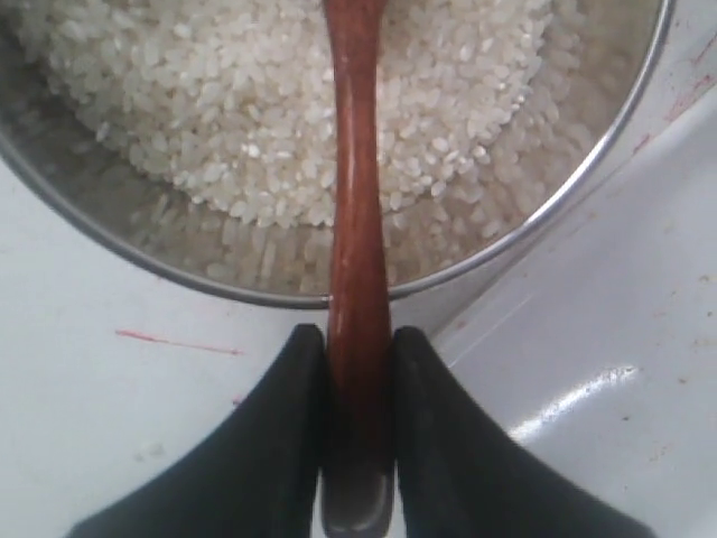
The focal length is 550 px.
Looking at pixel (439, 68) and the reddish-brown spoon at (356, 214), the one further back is pixel (439, 68).
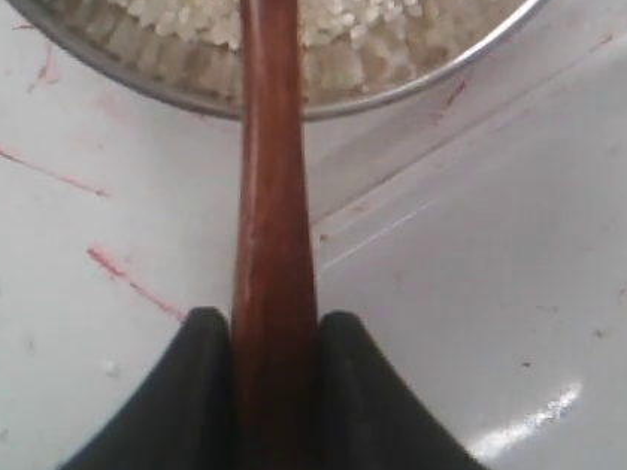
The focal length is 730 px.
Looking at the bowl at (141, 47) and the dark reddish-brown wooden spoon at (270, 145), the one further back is the bowl.
